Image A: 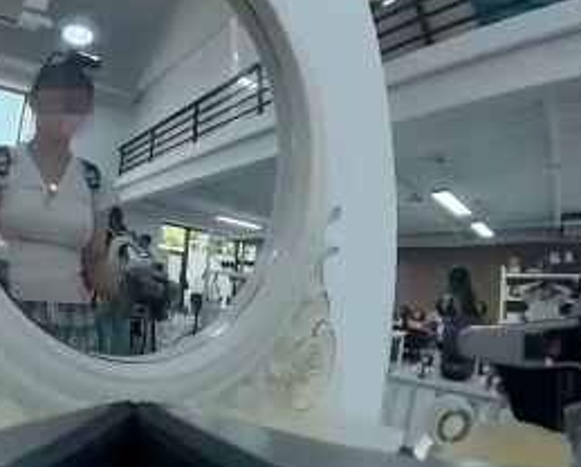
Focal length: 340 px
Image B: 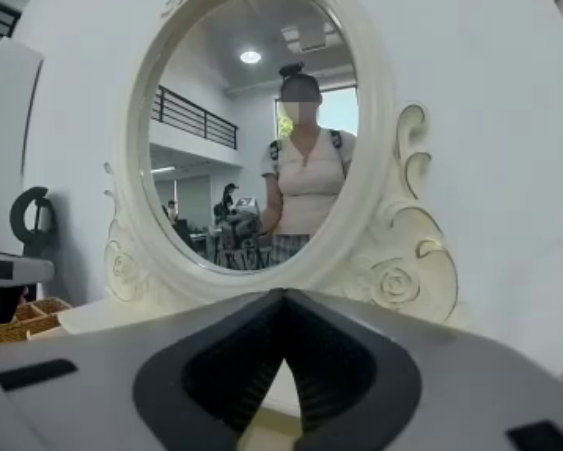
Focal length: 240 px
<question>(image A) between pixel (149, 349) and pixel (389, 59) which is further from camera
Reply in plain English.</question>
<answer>The farther one is pixel (389, 59).</answer>
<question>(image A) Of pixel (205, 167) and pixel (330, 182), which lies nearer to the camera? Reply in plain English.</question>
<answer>Pixel (205, 167), it seems.</answer>
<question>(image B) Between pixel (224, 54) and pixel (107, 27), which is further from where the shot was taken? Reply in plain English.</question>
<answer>pixel (107, 27)</answer>
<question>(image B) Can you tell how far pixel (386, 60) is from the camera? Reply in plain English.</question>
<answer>10.4 in or so.</answer>
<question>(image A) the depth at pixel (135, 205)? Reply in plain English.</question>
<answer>Somewhere near 13.6 in.</answer>
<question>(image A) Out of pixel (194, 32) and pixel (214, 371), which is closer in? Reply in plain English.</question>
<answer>Pixel (214, 371) is closest.</answer>
